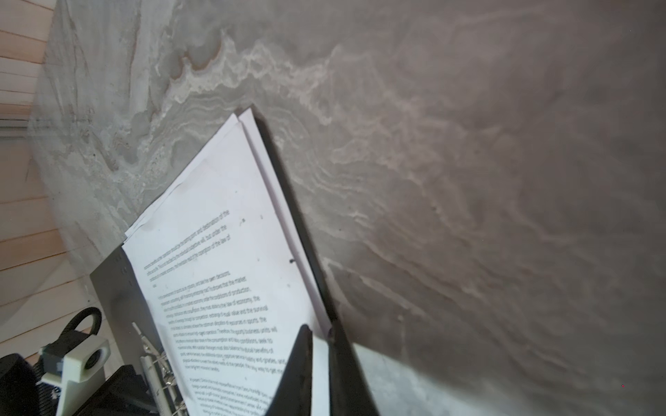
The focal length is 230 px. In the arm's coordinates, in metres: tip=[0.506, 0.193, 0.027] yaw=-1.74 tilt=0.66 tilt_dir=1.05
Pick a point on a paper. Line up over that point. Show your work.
Paper: at (216, 265)
Going straight down, the gripper lands at: (323, 328)
Offset right in the picture ≈ -0.076 m
Offset up in the picture ≈ 0.005 m
Picture right, in the arm's axes = (cos(yaw), sin(yaw)) = (cos(-1.74), sin(-1.74)) = (-0.168, -0.986)
Picture up, in the arm's axes = (-sin(yaw), cos(yaw)) = (0.986, -0.168)
Move = offset right * picture right + offset up * picture up = -0.076 * (-0.168, -0.986) + 0.005 * (0.986, -0.168) = (0.018, 0.074) m
New position = tip + move = (0.506, 0.193) + (0.018, 0.074) = (0.524, 0.267) m
Distance to move = sqrt(0.018^2 + 0.074^2) = 0.076 m
Lined up to begin with (within 0.02 m)? 0.076 >= 0.02, so no
